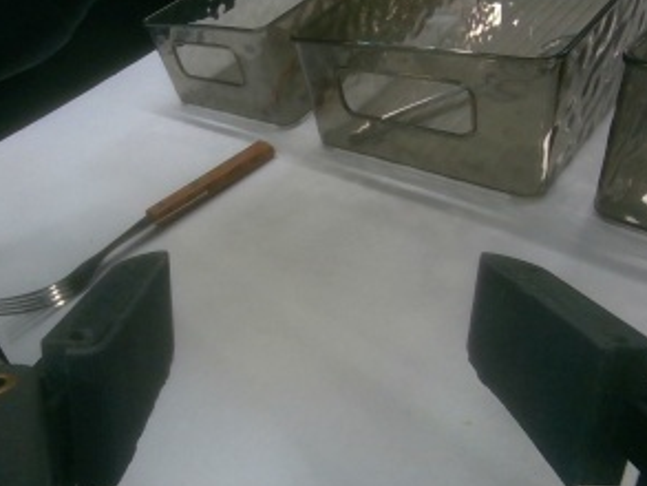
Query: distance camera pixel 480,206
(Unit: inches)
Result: 10.3 inches
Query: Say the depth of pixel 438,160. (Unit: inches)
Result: 10.8 inches
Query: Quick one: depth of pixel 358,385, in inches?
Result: 7.9 inches
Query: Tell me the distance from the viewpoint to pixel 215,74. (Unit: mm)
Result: 373 millimeters
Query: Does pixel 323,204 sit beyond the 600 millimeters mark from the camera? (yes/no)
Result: No
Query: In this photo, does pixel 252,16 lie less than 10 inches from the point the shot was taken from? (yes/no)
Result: No
